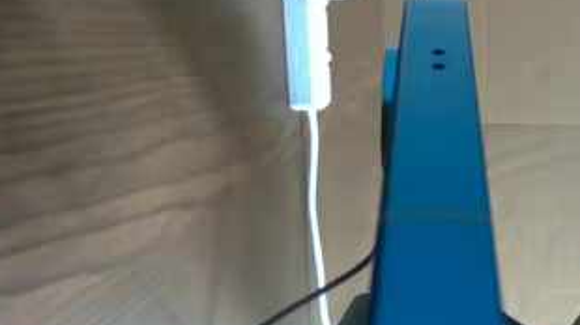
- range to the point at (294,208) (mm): 588
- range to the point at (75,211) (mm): 304
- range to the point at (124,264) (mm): 340
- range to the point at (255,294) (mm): 503
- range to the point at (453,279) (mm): 73
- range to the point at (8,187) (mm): 267
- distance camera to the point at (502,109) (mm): 949
